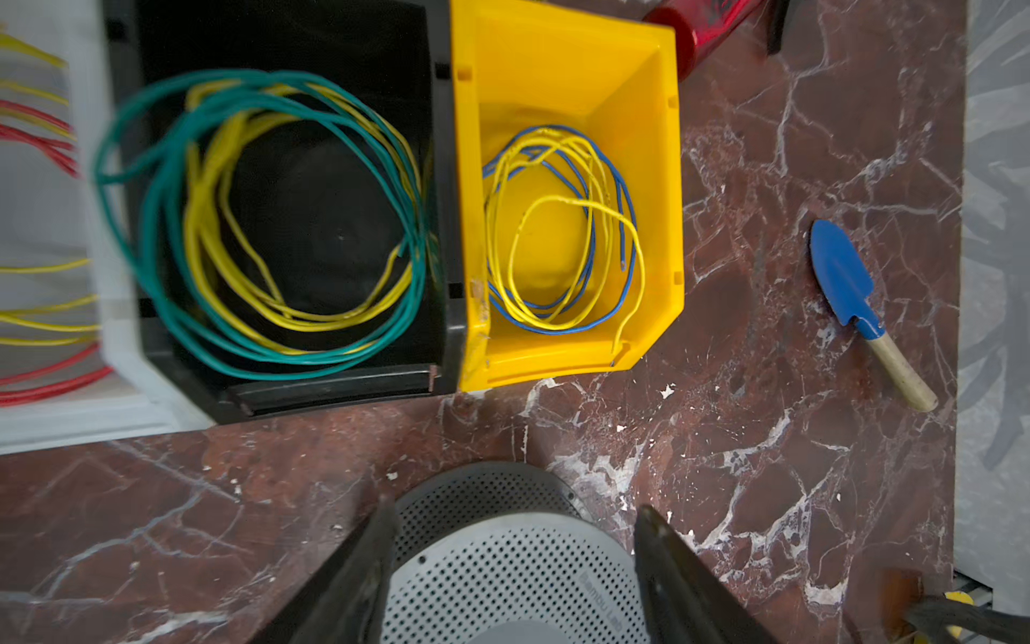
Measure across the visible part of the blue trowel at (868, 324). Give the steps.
Real size ~ 20.5 cm
Edges: (813, 223), (913, 408)
Size in the image = sqrt((913 - 813)**2 + (408 - 223)**2) = 210 px
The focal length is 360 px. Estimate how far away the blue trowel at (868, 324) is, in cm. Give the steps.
Distance from the camera = focal length * real size / size in the image = 360 * 20.5 / 210 = 35.1 cm
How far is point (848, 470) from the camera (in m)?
0.37
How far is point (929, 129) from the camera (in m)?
0.38
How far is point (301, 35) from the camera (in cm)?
16.5
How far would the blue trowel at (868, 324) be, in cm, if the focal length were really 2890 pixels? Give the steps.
Distance from the camera = focal length * real size / size in the image = 2890 * 20.5 / 210 = 282.1 cm
